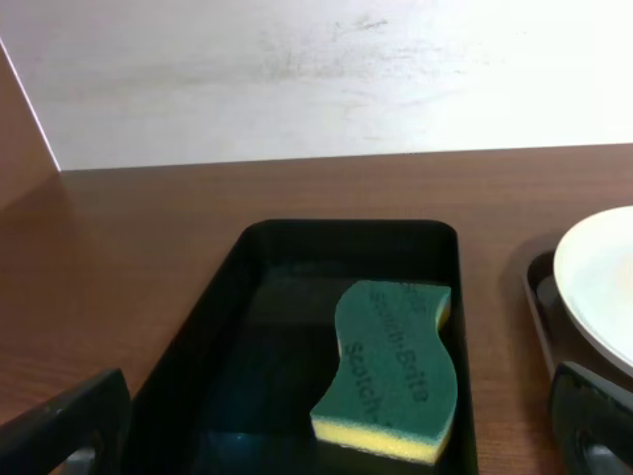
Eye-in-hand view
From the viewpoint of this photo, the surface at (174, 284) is 41 cm away.
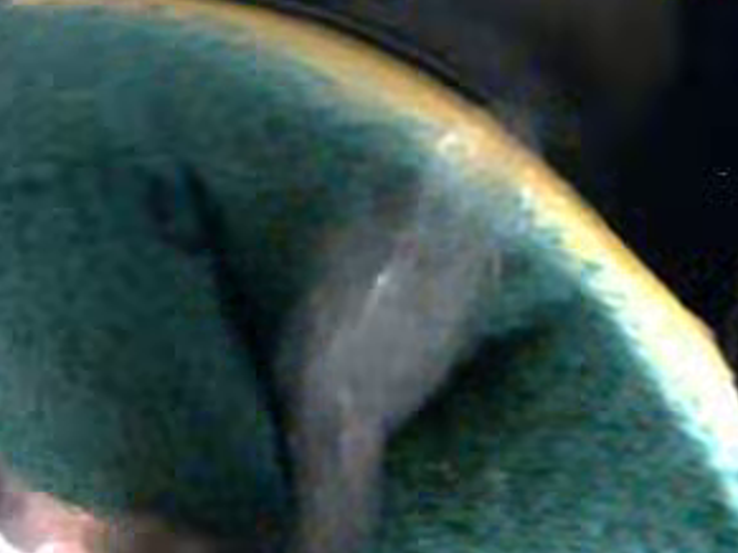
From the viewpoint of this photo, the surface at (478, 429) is 10 cm away.
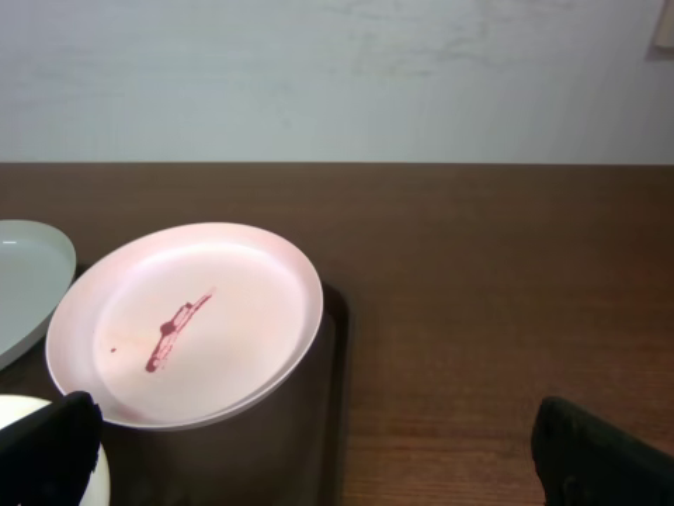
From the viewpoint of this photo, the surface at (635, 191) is 54 cm away.
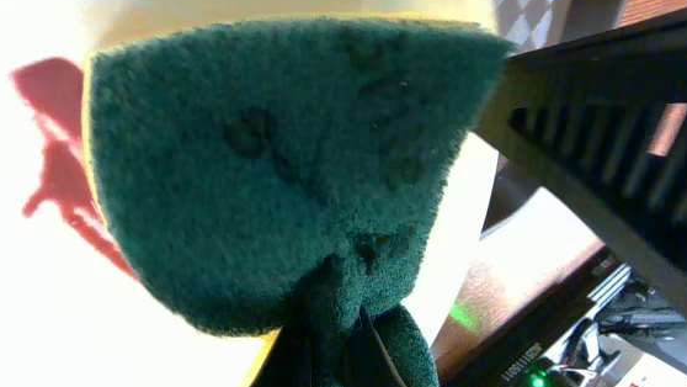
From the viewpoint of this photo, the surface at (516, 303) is 30 cm away.
